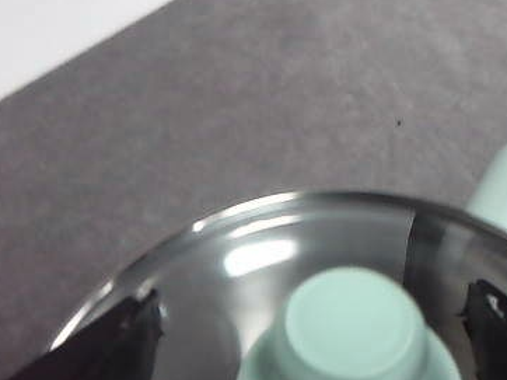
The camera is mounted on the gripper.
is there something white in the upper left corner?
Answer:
yes, there is
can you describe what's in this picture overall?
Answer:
it's a close-up of a shiny round metal lid with a pale mint green knob, with dark gripper fingers at the lower edges. behind it is a plain grayish surface with a bit of white in the top left corner. another pale green piece pokes in at the right edge.
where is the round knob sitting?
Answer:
it's on top of the shiny metal lid.
What's the camera depth reading for the knob at pixel x=349, y=368 in cm?
Answer:
~11.9 cm
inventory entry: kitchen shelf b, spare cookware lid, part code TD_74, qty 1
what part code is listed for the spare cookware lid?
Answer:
the part code is TD_74.
